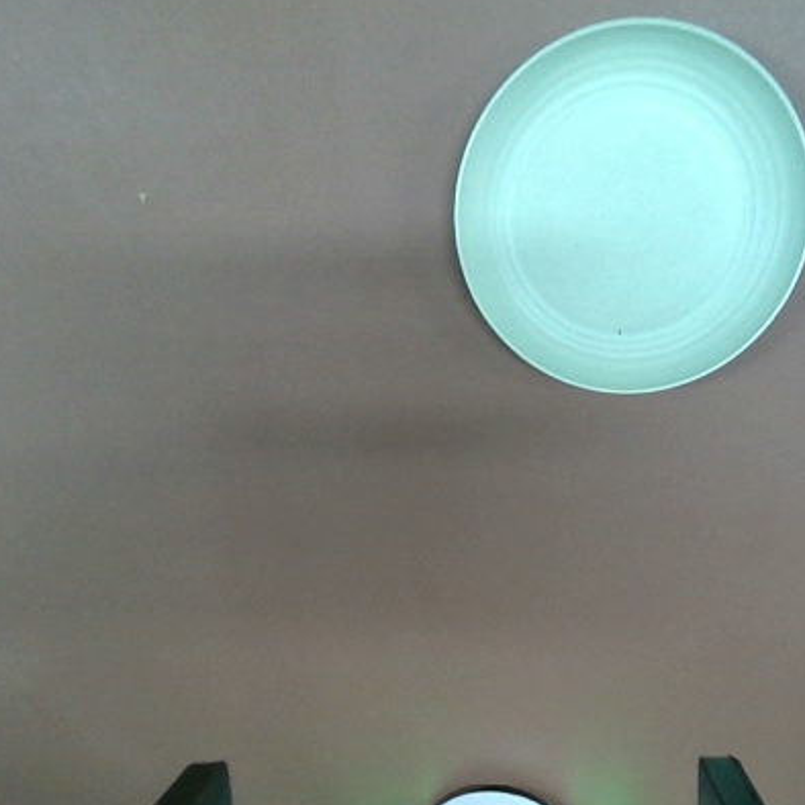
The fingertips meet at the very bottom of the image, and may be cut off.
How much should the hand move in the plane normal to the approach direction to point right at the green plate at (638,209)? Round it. right by 9cm, then up by 20cm
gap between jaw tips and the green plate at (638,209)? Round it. 43cm
